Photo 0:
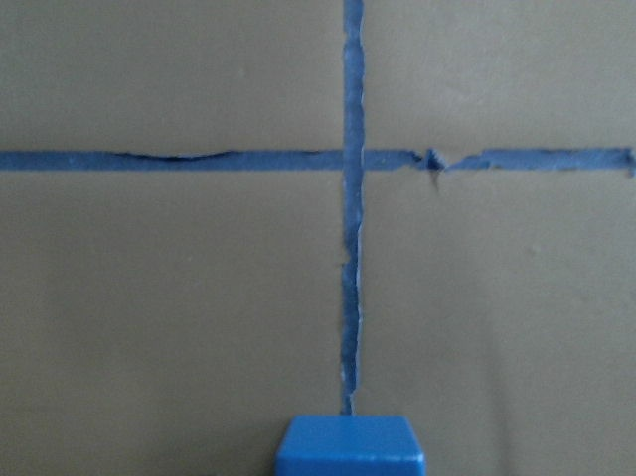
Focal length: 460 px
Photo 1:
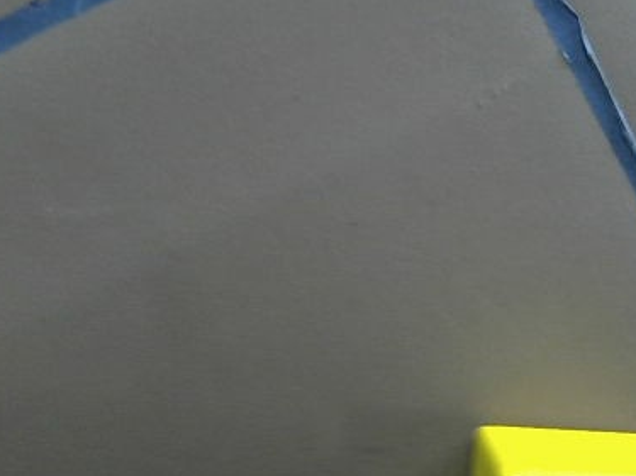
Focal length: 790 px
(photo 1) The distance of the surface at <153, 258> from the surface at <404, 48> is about 0.095 m.
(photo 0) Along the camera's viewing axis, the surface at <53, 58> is 0.227 m out.
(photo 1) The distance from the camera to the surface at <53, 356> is 0.235 m.
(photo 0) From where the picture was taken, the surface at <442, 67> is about 0.218 m away.
